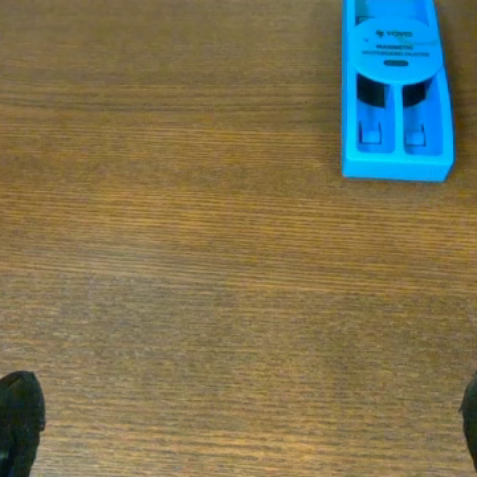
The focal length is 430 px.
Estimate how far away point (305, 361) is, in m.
0.185
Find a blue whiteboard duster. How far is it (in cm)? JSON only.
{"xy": [396, 100], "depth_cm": 22.2}
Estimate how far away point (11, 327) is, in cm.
19.9
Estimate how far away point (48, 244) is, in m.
0.219
